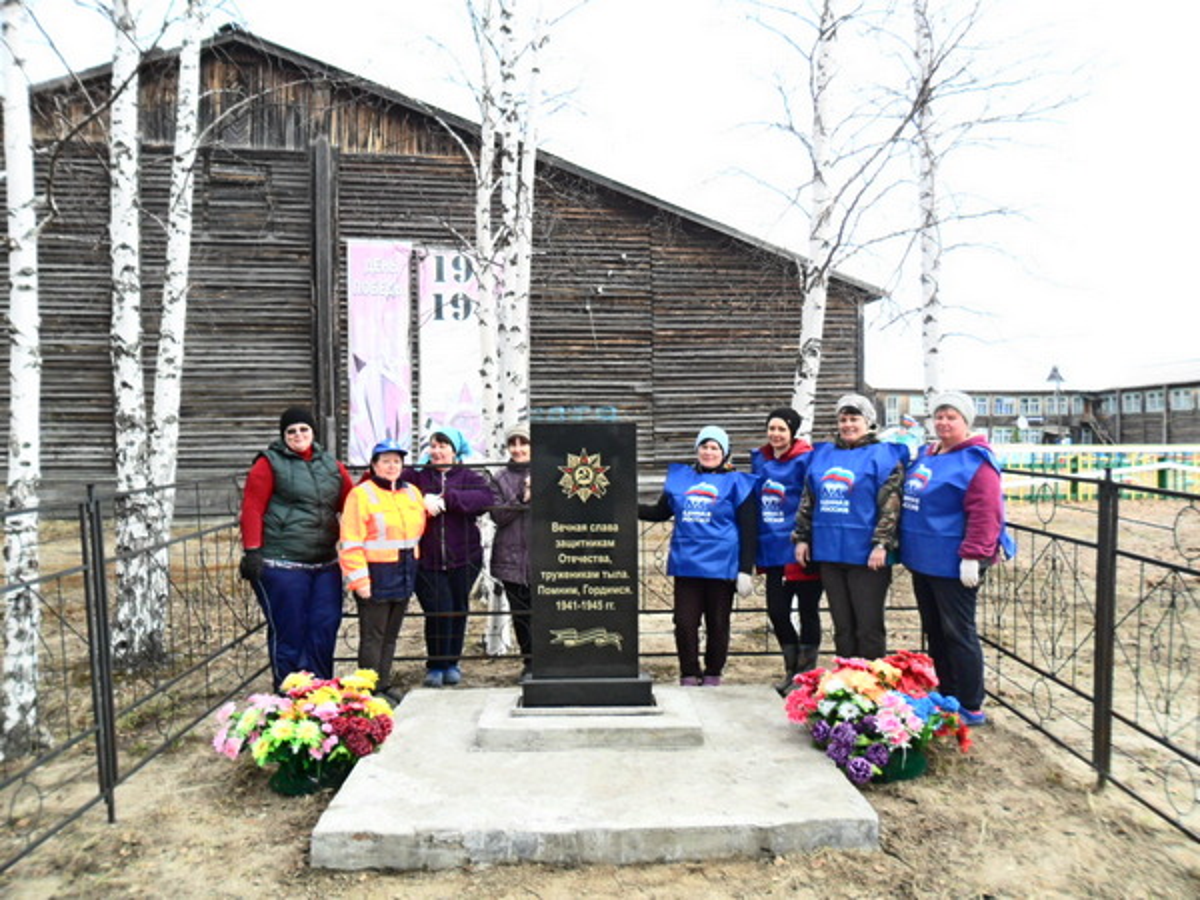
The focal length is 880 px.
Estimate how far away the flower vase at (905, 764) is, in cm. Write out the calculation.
Endpoints: (882, 768), (928, 761)
Actual size ≈ 23.5 cm
Apparent size = √((928 - 882)² + (768 - 761)²) = 47 px
Distance = focal length · actual size / apparent size = 880 · 23.5 / 47 = 440.0 cm
